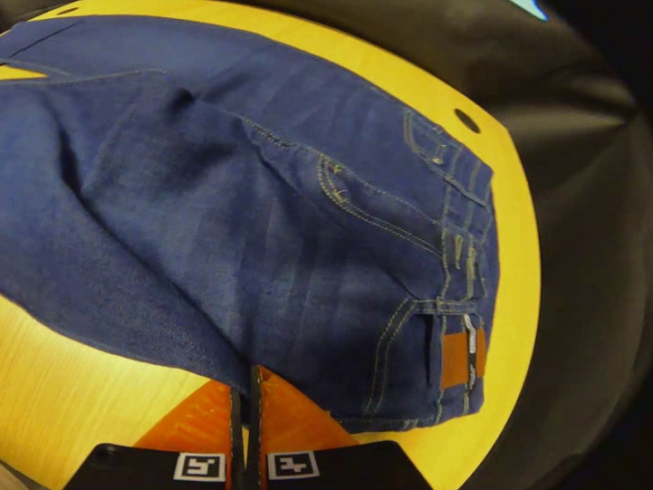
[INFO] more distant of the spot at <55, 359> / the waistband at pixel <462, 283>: the waistband at pixel <462, 283>
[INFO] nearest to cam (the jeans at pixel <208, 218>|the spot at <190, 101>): the jeans at pixel <208, 218>
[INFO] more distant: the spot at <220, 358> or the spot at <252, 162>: the spot at <252, 162>
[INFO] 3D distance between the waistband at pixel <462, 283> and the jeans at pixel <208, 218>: 17.6 cm
